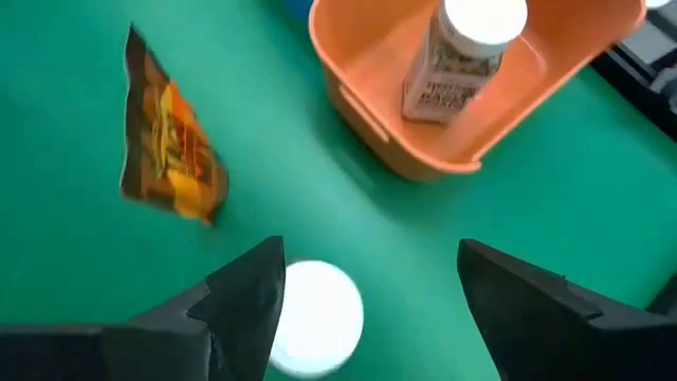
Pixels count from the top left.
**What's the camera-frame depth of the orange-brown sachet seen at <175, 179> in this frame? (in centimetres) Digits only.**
18.1

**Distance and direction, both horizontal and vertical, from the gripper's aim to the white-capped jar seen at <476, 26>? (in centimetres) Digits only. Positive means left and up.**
(-5.8, 7.4)

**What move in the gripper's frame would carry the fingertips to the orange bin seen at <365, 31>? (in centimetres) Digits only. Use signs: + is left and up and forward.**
(-0.6, 8.0, 20.1)

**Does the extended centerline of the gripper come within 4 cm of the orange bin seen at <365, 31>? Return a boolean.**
false

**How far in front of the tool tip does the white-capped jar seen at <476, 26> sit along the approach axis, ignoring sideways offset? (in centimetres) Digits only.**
9.9

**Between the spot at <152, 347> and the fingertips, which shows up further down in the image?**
the spot at <152, 347>

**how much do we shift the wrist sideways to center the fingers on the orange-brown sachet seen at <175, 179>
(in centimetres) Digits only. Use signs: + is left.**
10.1

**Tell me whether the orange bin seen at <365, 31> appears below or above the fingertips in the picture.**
above

